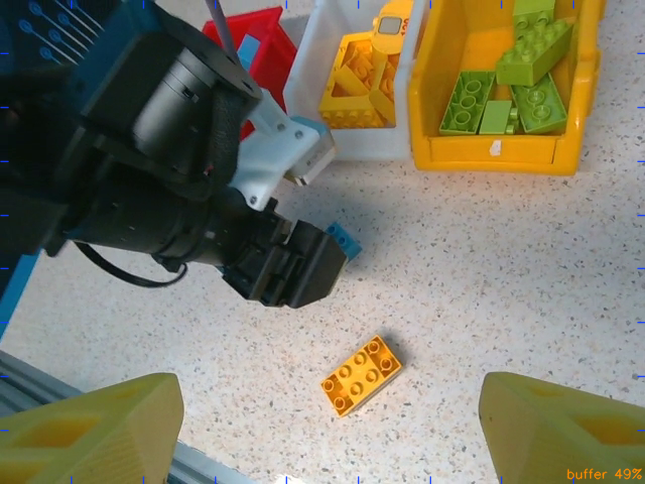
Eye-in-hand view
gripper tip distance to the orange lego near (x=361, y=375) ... 225mm
